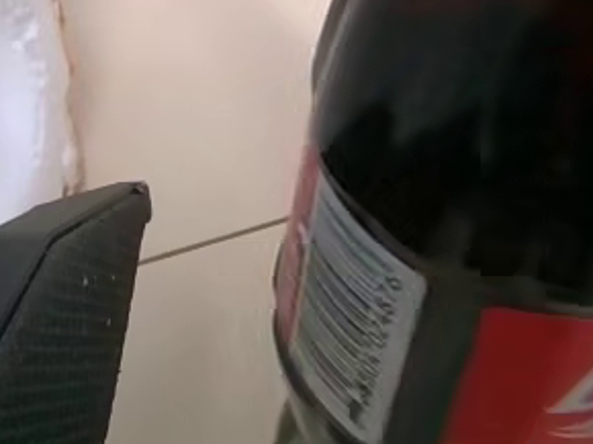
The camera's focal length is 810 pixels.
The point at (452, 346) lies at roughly 8.4 cm from the camera.
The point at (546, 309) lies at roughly 7.8 cm from the camera.
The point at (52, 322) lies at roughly 7.4 cm from the camera.
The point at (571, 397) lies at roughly 8.6 cm from the camera.
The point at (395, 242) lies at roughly 8.0 cm from the camera.
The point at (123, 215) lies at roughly 9.7 cm from the camera.
